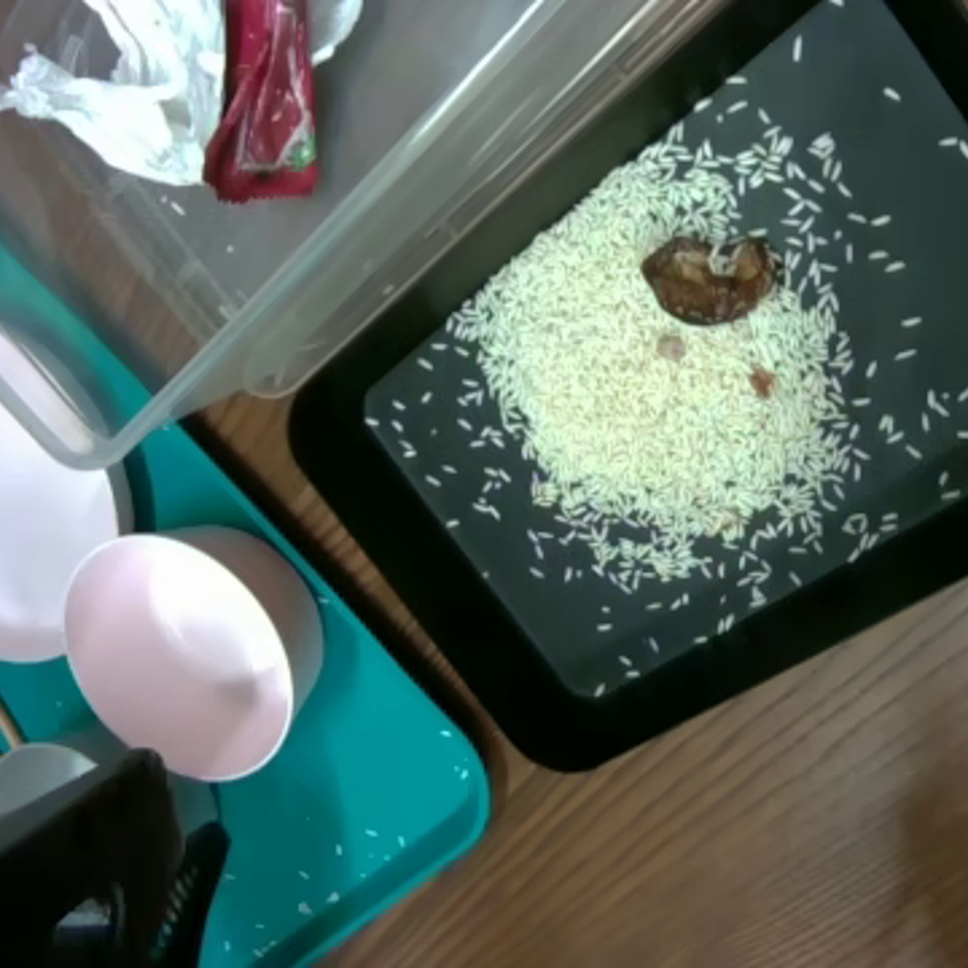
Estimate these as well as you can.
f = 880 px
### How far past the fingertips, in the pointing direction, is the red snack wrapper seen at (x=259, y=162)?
Approx. 26.6 cm.

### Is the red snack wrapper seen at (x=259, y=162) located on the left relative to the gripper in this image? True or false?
True.

